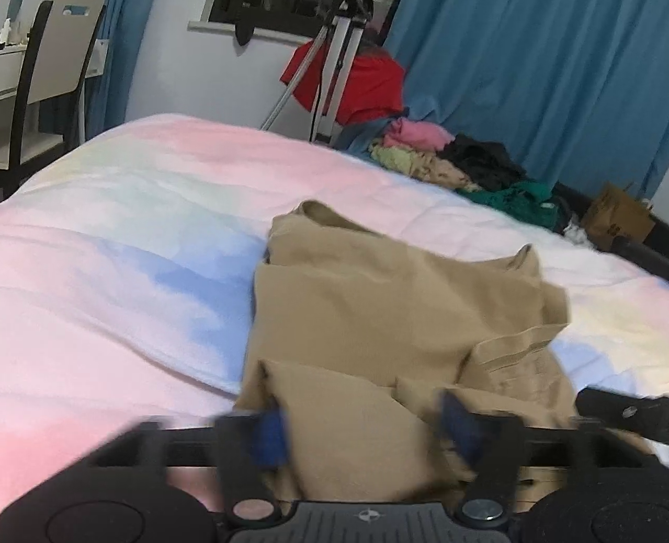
What depth does the camera see point (99, 243) at in metres?
Along the camera's viewing axis, point (99, 243) is 0.245 meters out.
Where along the depth axis is point (632, 17), counting from the camera in metres?
The z-distance from the camera to point (632, 17) is 1.155 meters.
Measure the straight-line distance from point (146, 255) to point (543, 75). Report lengths in metres.
Going straight from point (146, 255) to point (543, 75) covers 1.778 meters.
From this vantage point, how far off is point (590, 73) in metres?
Point (590, 73) appears at a camera distance of 1.342 meters.
Point (543, 75) farther than point (302, 55) by in metres?
Along the optical axis, point (543, 75) is offset behind point (302, 55) by 0.200 meters.
At what distance from the camera does point (146, 255) appear in metres?
As far as I can tell, point (146, 255) is 0.251 meters from the camera.
